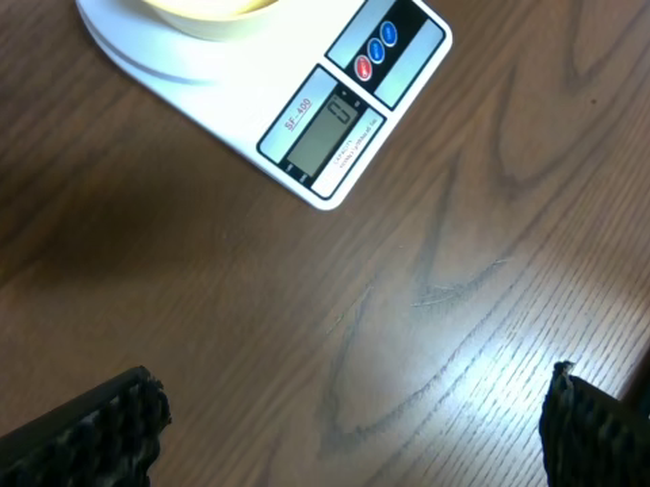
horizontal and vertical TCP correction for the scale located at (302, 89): Left 34 millimetres, up 38 millimetres.
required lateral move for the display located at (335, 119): Left.
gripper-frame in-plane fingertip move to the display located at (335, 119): Left 14 millimetres, up 20 millimetres.
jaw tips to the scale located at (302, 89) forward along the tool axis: 215 millimetres.
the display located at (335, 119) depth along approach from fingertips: 212 millimetres.
